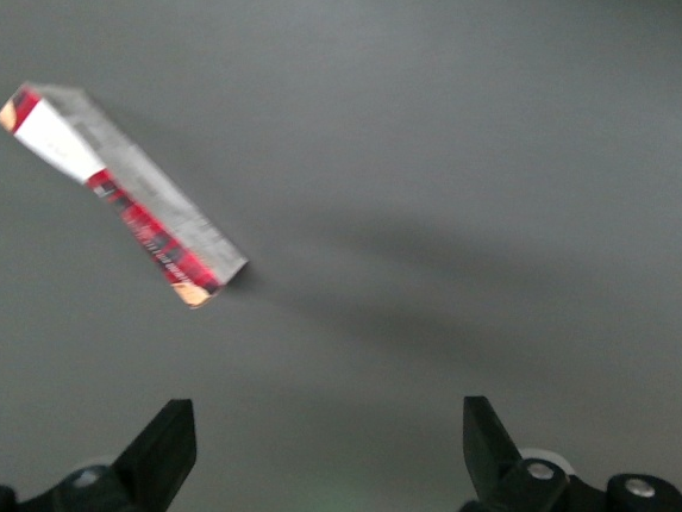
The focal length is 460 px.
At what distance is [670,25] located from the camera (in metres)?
0.40

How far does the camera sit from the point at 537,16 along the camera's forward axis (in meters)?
0.41

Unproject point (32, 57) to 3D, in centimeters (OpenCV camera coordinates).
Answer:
(-30.4, -19.5, 46.3)

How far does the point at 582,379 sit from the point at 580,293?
4.18 inches

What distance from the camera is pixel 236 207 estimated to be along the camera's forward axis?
0.49 m

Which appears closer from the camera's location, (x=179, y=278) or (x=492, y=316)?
(x=179, y=278)

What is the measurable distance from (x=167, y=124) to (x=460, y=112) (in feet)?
0.96

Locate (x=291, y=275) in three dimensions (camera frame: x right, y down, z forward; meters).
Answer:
(-0.054, 0.021, 0.508)

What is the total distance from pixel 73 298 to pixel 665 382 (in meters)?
0.68

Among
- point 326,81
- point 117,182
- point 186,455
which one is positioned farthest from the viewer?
point 326,81

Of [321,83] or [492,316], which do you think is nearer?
[321,83]

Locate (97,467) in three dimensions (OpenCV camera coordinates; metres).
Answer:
(-0.057, 0.050, 0.111)

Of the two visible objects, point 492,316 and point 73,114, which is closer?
point 73,114

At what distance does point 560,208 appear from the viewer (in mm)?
457

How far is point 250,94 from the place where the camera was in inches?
17.86

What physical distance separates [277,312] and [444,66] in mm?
310

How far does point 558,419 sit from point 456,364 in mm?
142

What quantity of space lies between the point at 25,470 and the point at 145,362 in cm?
25.4

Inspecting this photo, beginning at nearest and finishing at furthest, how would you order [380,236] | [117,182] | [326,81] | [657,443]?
[117,182]
[326,81]
[380,236]
[657,443]

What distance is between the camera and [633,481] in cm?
9.5

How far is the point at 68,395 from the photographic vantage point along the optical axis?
1.925 ft

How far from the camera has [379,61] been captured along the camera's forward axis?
1.419 feet

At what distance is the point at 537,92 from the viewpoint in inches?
16.80
